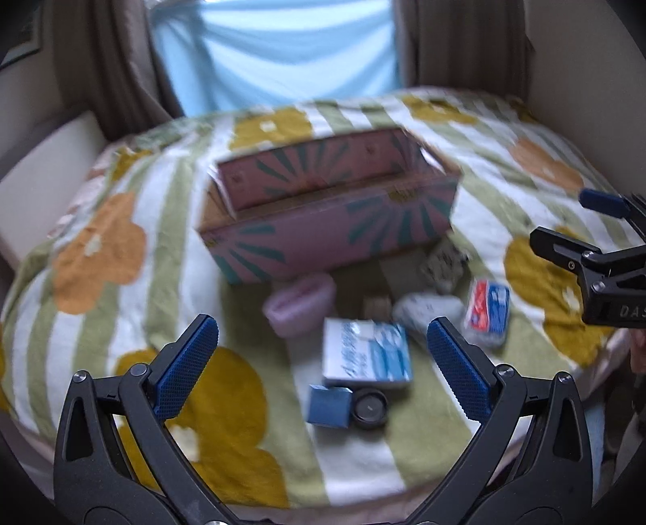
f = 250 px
nearer the camera? the blue-and-white box seen at (365,351) or the bed seen at (120,282)
Answer: The blue-and-white box
Tell me if the surface at (345,440) is nearer to the camera than 20 inches. Reply YES or NO.
Answer: YES
Estimate how far from the lens the surface at (327,55) is. A rough figure will do.
Answer: 35 inches
From this vantage point, how far off is the surface at (444,387)? A rough figure will do.
Answer: 8 inches
Which is nearer to us in this shot, the surface at (198,166) or the surface at (409,77)?
Answer: The surface at (198,166)
What's the distance to the surface at (340,460) from the camera position? A rough figure will do.
Answer: 7 inches
depth of the surface at (519,357)
A rough figure will do.
Answer: 7 inches
